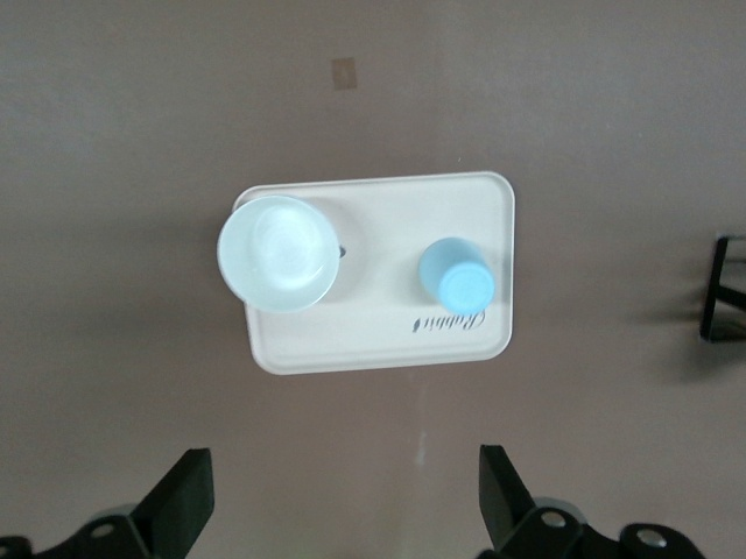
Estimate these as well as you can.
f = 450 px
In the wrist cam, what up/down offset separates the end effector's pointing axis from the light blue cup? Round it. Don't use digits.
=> up five centimetres
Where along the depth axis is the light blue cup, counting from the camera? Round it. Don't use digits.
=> forty-three centimetres
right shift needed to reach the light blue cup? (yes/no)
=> yes
